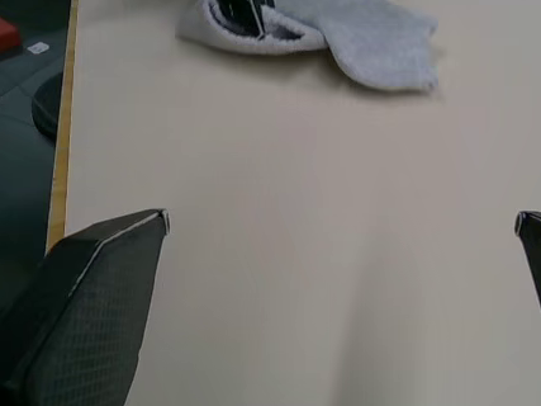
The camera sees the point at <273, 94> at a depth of 25.0 cm.
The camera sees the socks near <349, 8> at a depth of 30.8 cm.
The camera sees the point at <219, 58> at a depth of 27.2 cm.
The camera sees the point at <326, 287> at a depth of 17.1 cm.
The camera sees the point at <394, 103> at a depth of 24.8 cm.
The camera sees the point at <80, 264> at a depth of 7.1 cm.
